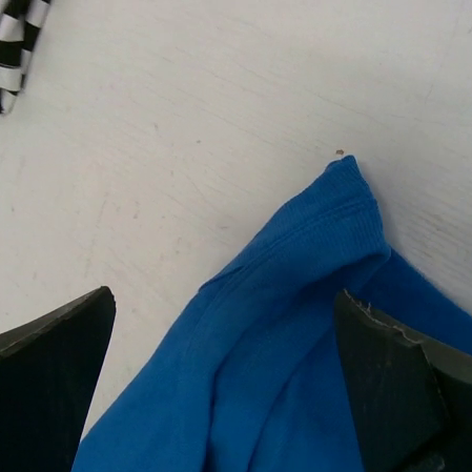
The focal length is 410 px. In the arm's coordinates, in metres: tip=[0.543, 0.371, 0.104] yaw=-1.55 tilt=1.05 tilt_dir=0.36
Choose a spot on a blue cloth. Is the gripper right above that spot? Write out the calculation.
Blue cloth: at (236, 411)
Going straight down, the gripper lands at: (285, 296)
Offset right in the picture ≈ -0.037 m
Offset up in the picture ≈ -0.064 m
Picture right, in the arm's axes = (cos(yaw), sin(yaw)) = (cos(-1.55), sin(-1.55)) = (0.021, -1.000)
Picture up, in the arm's axes = (-sin(yaw), cos(yaw)) = (1.000, 0.021)
Move = offset right × picture right + offset up × picture up = -0.037 × (0.021, -1.000) + (-0.064) × (1.000, 0.021) = (-0.065, 0.036) m
Target = tip + move = (0.543, 0.371) + (-0.065, 0.036) = (0.478, 0.407) m
Distance to move = √((-0.065)² + 0.036²) = 0.074 m
Lined up (within 0.02 m)? 0.074 ≥ 0.02, so no
